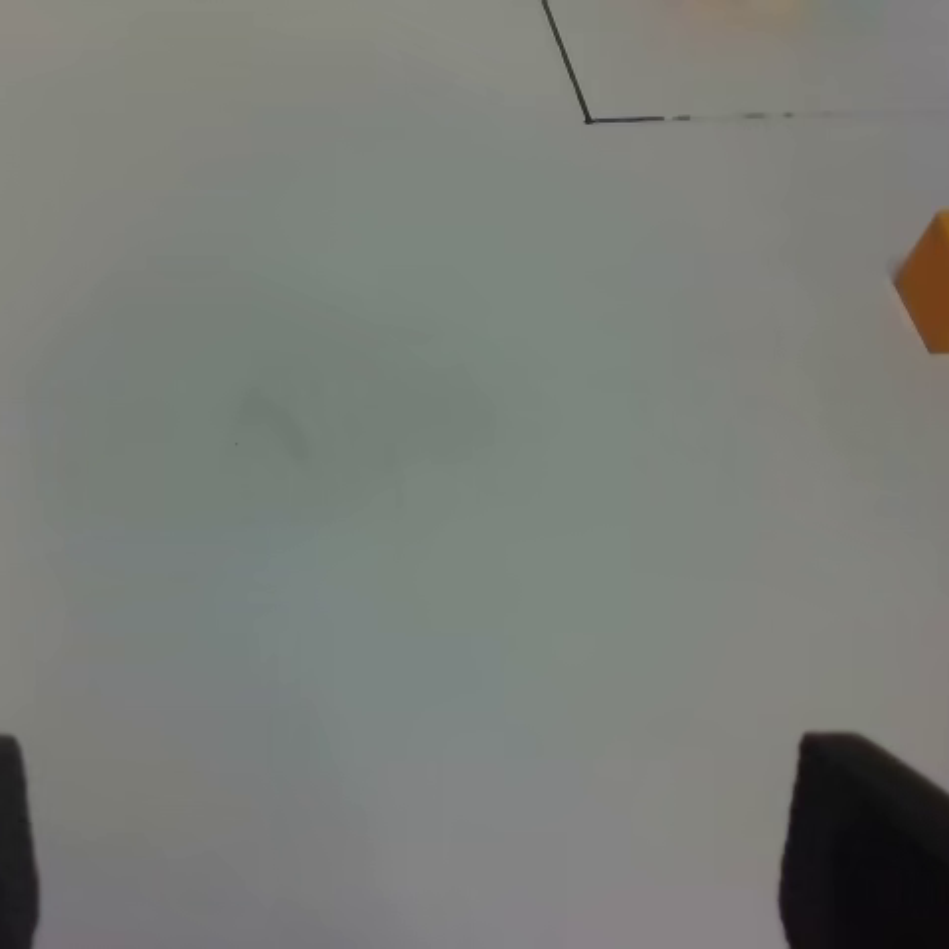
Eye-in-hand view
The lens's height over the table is 31.2 centimetres.
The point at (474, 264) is 0.0 centimetres above the table.
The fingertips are 19.5 centimetres off the table.
